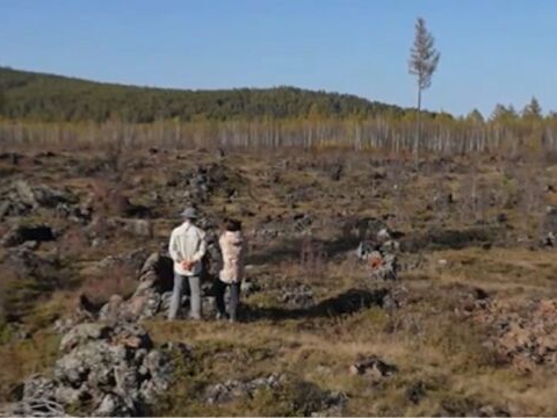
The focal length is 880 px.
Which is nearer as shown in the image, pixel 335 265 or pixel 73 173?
pixel 335 265

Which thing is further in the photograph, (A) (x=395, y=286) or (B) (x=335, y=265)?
(B) (x=335, y=265)

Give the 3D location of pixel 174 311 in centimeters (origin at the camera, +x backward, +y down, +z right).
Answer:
(-1256, 146, -148)

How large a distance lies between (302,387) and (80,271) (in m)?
10.4

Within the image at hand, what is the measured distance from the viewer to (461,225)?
28211 mm

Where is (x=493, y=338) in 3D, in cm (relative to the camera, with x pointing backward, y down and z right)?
(-1258, 182, 303)

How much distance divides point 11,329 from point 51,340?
165 centimetres

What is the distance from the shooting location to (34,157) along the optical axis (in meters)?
63.9

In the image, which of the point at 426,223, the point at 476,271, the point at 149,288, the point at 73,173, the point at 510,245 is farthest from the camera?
the point at 73,173

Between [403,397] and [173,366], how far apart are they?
2633 millimetres

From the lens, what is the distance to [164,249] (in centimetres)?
2151

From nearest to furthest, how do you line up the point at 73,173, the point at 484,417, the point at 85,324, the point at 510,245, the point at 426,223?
the point at 484,417 < the point at 85,324 < the point at 510,245 < the point at 426,223 < the point at 73,173

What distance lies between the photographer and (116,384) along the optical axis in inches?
387

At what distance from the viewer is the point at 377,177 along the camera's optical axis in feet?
161

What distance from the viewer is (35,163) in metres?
57.2

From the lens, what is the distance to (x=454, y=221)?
29605mm

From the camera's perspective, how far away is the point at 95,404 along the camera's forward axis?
30.2 ft

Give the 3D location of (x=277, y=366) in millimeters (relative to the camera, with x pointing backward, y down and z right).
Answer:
(-10702, 1902, -7)

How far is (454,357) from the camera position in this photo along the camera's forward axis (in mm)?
11661

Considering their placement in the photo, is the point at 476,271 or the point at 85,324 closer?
the point at 85,324

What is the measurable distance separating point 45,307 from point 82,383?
5791 millimetres

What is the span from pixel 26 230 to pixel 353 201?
16.7 metres

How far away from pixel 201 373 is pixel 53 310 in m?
5.51
